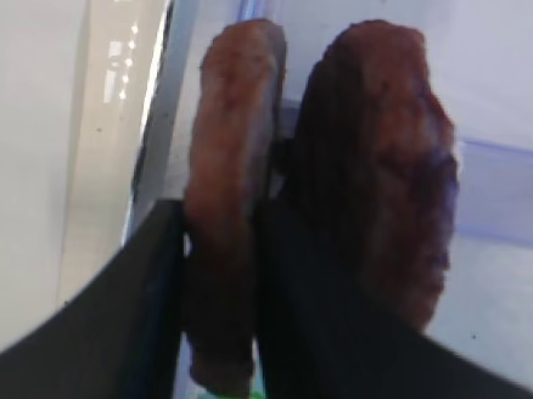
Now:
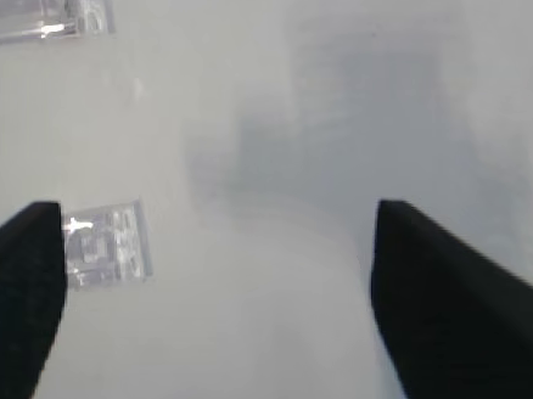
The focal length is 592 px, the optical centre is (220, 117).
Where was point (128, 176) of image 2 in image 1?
out of view
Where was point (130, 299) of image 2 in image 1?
out of view
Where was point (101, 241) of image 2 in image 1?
out of view
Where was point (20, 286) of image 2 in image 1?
on the gripper
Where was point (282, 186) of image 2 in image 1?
out of view
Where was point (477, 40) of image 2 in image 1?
out of view
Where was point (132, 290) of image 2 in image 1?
out of view
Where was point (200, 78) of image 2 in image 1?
out of view
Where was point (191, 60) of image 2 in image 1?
out of view
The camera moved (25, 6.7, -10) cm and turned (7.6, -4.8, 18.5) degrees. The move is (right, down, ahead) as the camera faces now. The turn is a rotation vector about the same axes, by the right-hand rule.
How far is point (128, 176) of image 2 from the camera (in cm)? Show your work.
In image 1: out of view, so can't triangulate
Depth: about 29.7 cm
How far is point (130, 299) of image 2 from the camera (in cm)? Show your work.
In image 1: out of view, so can't triangulate
Depth: about 29.7 cm
